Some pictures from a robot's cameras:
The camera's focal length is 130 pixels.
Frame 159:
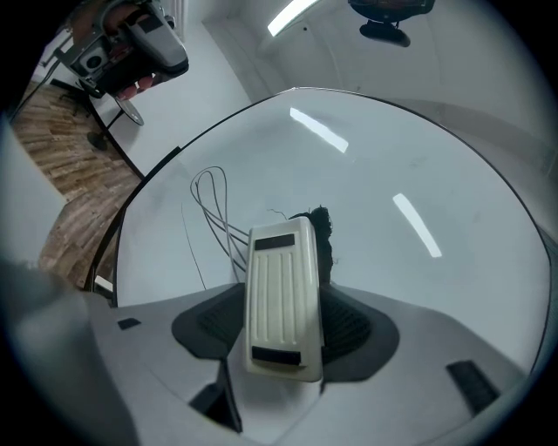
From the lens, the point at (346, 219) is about 126 millimeters away.
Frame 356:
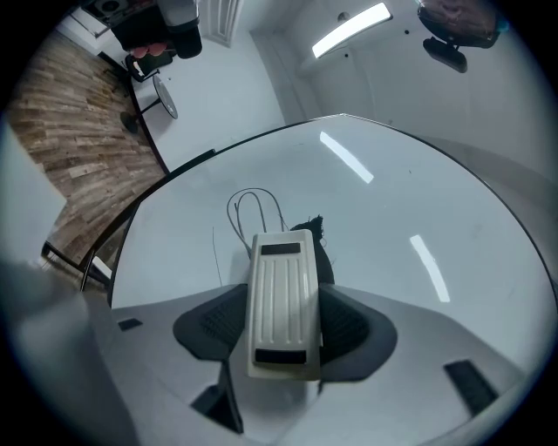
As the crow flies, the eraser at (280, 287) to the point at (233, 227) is 112 millimeters.
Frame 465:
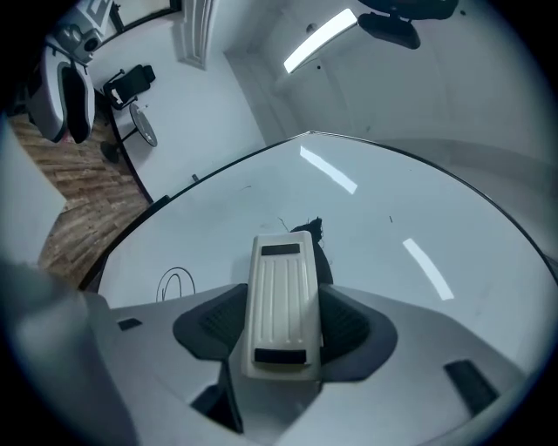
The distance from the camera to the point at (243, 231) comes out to 176 millimeters.
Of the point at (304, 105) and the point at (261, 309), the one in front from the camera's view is the point at (261, 309).
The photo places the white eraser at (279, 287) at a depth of 89 millimeters.
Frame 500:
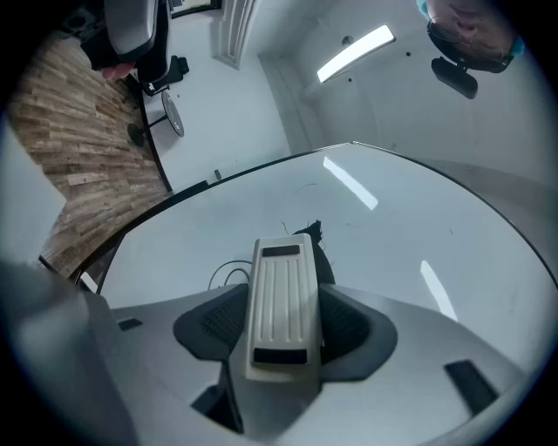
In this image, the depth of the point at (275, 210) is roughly 208 millimeters.
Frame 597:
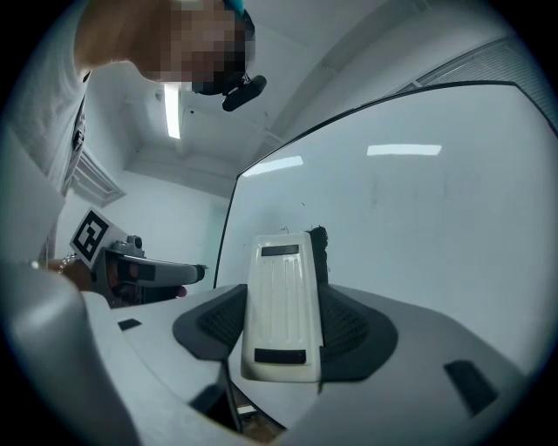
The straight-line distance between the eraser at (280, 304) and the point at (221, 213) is 2785 millimeters.
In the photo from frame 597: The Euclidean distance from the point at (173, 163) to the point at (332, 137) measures 3328 millimeters.
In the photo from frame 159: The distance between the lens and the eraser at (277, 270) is 91 millimeters.
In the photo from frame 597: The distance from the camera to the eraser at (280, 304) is 81 millimeters.
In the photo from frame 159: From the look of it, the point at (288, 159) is 191 millimeters from the camera.
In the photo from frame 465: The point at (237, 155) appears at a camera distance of 2196 millimeters.
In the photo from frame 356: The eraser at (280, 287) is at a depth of 89 millimeters.
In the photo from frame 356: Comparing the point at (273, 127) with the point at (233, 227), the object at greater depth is the point at (273, 127).
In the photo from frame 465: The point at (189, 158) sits 1782 millimeters from the camera.
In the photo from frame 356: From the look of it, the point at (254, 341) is 68 millimeters from the camera.
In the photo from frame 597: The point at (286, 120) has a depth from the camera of 1906 millimeters.
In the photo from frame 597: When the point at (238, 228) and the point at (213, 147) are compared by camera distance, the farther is the point at (213, 147).
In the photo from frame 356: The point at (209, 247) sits 158 millimeters from the camera.
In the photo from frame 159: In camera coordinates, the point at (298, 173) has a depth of 171 millimeters.
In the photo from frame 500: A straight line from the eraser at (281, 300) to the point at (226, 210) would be 201 millimeters long.
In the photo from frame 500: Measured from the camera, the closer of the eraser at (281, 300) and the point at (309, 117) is the eraser at (281, 300).
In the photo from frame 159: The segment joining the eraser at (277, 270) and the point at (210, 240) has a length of 110 millimeters.
